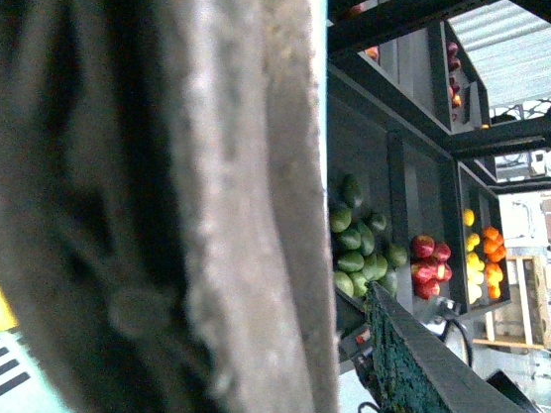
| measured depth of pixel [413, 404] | 7.1 centimetres |
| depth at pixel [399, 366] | 7.7 centimetres |
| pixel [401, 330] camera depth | 7.9 centimetres |
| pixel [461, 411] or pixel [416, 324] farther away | pixel [416, 324] |
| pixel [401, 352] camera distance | 7.6 centimetres |
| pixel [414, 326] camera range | 8.0 centimetres |
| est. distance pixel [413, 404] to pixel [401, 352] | 0.9 centimetres |
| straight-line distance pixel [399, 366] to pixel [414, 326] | 0.9 centimetres |
